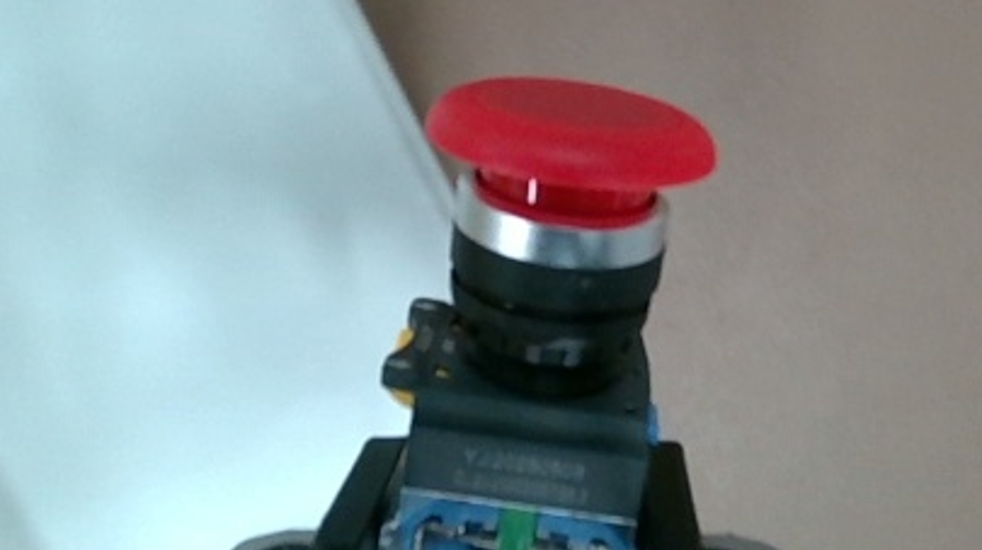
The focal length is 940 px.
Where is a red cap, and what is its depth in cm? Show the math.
Pixel: (568, 134)
Edges: (432, 140), (713, 166)
Span in pixels = sqrt((713 - 432)^2 + (166 - 140)^2) = 282 px
Real span ≈ 3.9 cm
Depth = focal length * real span / span in pixels = 940 * 3.9 / 282 = 13.0 cm
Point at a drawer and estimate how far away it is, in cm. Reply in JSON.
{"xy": [27, 56], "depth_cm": 26.9}
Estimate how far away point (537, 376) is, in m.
0.130
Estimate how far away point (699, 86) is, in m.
0.400
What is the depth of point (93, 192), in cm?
27.4
